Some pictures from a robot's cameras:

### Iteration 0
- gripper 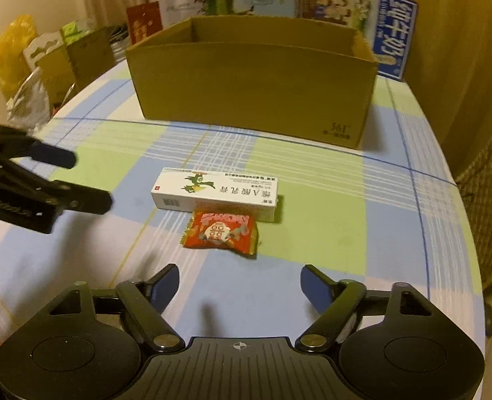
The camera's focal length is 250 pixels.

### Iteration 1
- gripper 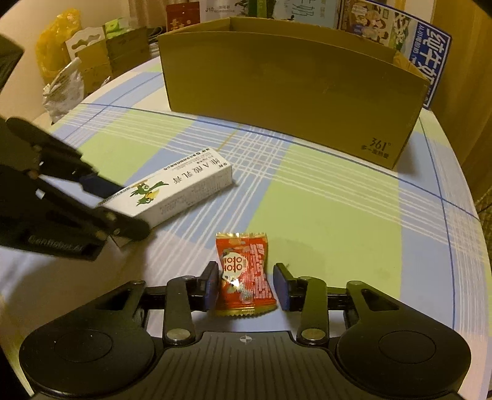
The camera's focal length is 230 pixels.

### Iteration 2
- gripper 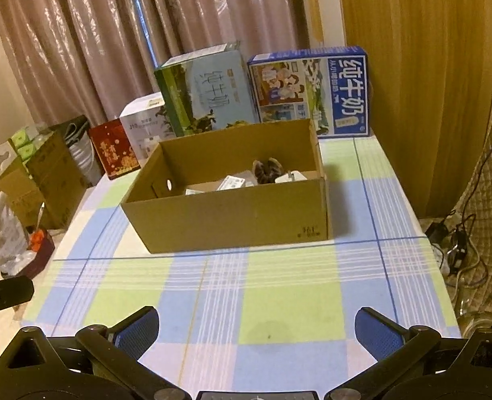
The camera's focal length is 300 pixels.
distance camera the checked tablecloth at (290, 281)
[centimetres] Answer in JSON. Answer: {"answer_cm": 45.2}
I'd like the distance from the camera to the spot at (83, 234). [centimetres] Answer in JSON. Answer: {"answer_cm": 67.2}
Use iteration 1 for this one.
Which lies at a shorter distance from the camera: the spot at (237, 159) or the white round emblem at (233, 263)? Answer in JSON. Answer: {"answer": "white round emblem at (233, 263)"}
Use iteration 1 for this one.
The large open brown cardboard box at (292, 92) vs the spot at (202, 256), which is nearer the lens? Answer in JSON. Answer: {"answer": "spot at (202, 256)"}
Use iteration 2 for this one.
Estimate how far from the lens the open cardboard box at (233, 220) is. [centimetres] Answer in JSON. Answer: {"answer_cm": 48.7}
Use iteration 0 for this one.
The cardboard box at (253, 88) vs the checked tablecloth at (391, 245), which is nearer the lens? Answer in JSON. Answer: {"answer": "checked tablecloth"}
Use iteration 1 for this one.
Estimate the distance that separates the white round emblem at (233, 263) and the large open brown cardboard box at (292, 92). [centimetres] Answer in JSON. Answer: {"answer_cm": 20.2}
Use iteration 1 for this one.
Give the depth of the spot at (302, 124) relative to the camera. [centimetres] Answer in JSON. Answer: {"answer_cm": 26.5}
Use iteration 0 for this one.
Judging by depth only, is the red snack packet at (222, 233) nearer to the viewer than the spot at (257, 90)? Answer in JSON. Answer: {"answer": true}
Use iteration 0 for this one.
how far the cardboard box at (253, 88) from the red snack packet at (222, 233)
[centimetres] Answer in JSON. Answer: {"answer_cm": 18.8}
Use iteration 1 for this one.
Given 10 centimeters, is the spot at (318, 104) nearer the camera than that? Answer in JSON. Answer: {"answer": false}
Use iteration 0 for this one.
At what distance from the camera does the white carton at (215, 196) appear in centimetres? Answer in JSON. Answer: {"answer_cm": 23.9}
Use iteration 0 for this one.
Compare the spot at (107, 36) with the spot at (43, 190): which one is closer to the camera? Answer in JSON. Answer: {"answer": "spot at (43, 190)"}
